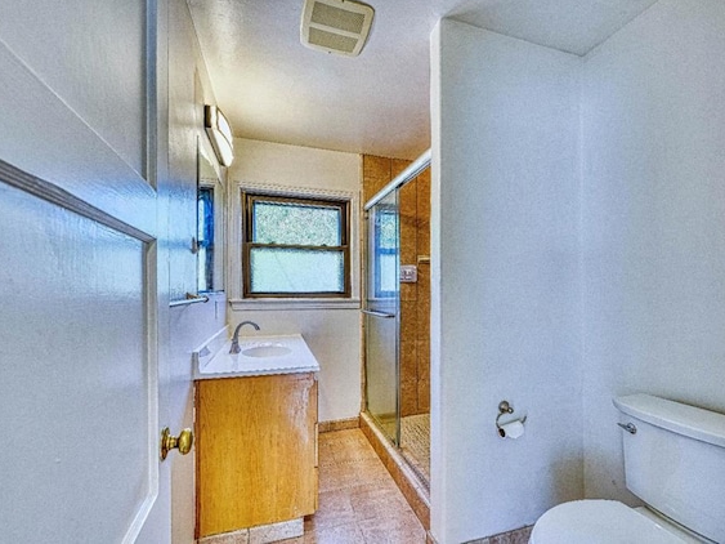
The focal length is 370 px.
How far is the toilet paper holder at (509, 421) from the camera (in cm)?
156.6
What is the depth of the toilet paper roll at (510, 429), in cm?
151.6
